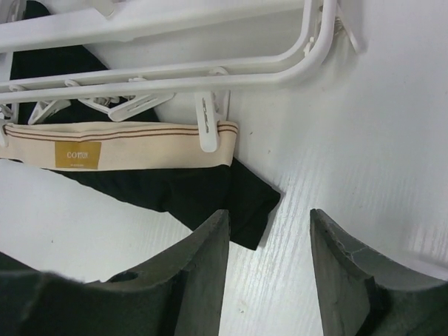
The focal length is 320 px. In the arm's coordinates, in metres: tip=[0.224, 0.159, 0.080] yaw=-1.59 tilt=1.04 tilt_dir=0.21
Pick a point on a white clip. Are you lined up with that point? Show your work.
White clip: pixel (211, 101)
Going straight down, the gripper lands at: (309, 214)
Error right in the image ≈ -0.064 m
Error up in the image ≈ 0.079 m
Image right, in the arm's axes = (cos(yaw), sin(yaw)) = (cos(-1.59), sin(-1.59)) = (-0.019, -1.000)
Image up, in the arm's axes = (-sin(yaw), cos(yaw)) = (1.000, -0.019)
Move = error right × image right + error up × image up = -0.064 × (-0.019, -1.000) + 0.079 × (1.000, -0.019) = (0.080, 0.062) m
Target = tip + move = (0.224, 0.159) + (0.080, 0.062) = (0.304, 0.221) m
Length of the move = √(0.080² + 0.062²) = 0.101 m
Lined up (within 0.02 m)? 0.101 ≥ 0.02, so no
